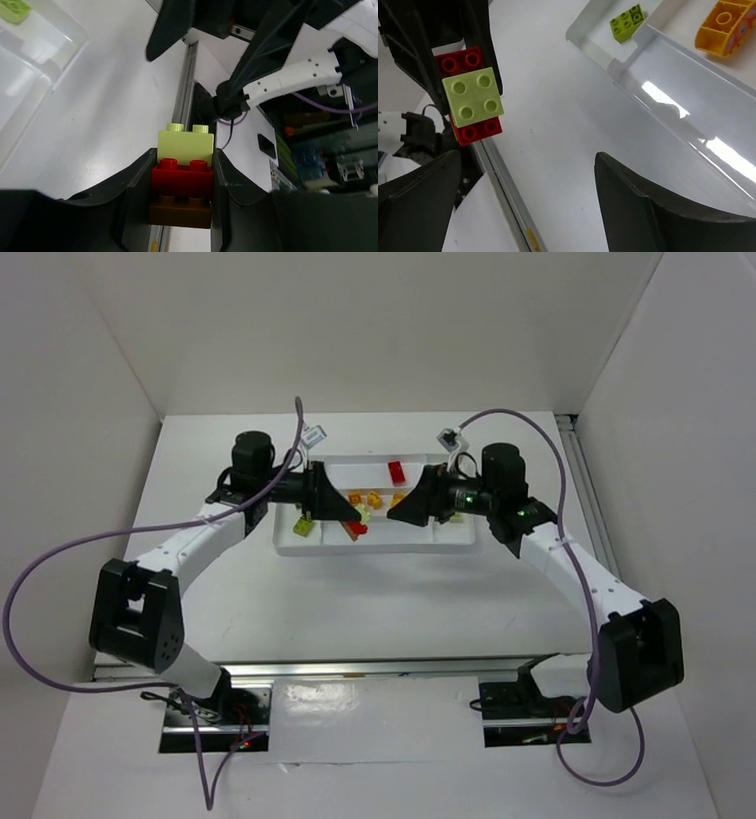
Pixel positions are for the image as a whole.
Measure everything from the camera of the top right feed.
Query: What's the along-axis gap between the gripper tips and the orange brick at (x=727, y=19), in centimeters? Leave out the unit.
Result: 18.4
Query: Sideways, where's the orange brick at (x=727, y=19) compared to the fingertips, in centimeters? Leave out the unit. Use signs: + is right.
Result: 20.1
